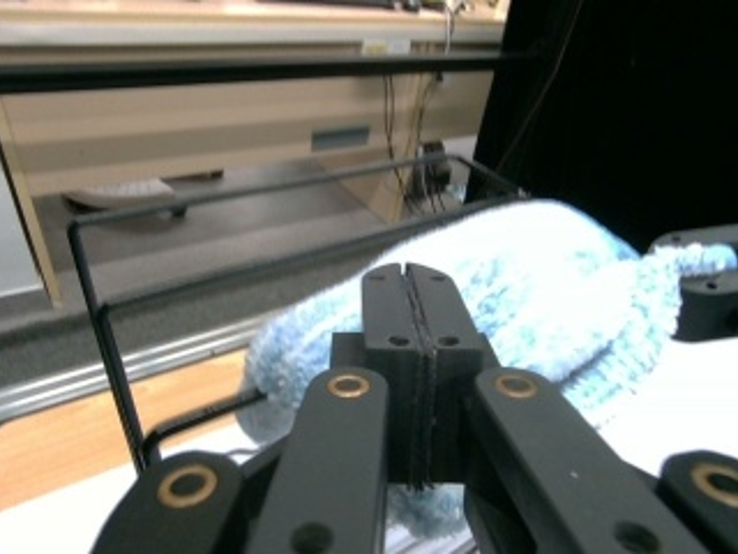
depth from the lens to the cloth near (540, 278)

128 mm

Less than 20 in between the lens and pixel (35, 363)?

No

